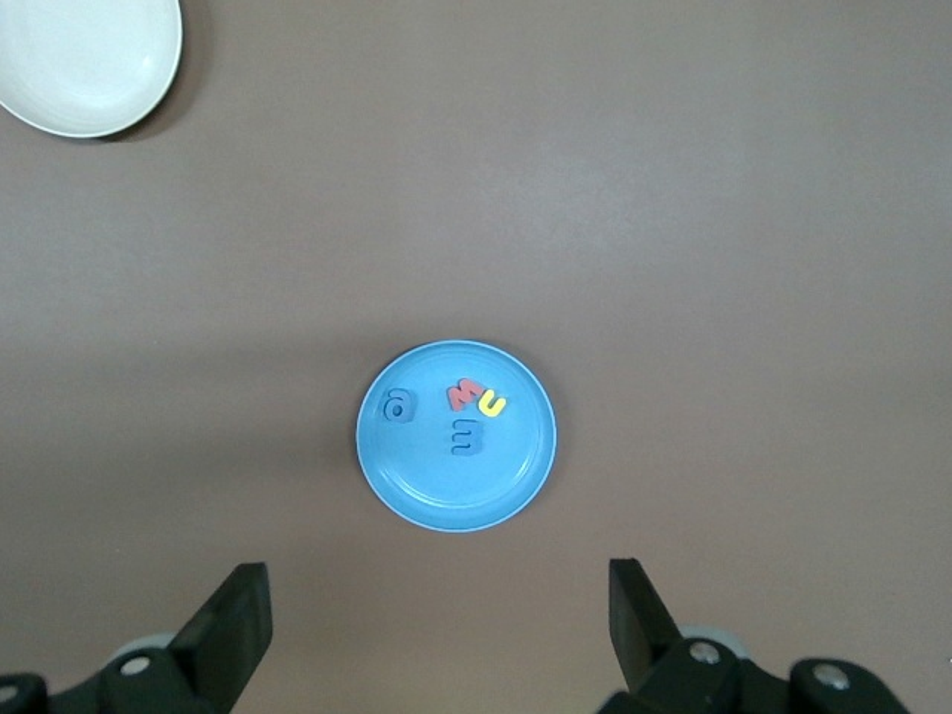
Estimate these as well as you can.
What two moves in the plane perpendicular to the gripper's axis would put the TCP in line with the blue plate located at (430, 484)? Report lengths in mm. 35 mm left, then 118 mm down
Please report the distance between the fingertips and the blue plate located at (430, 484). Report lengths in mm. About 437 mm
